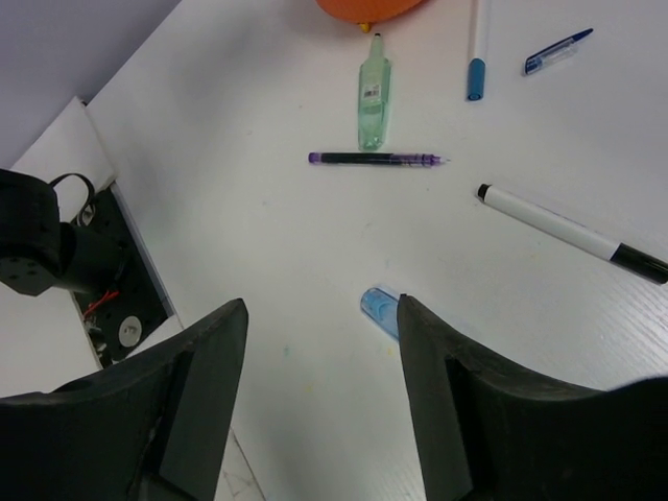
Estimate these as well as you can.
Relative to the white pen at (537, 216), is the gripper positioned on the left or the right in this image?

Left.

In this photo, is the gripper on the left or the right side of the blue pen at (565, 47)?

Left.

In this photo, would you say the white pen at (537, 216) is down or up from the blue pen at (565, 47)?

Down.

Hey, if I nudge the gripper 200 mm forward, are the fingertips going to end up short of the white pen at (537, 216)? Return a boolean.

False

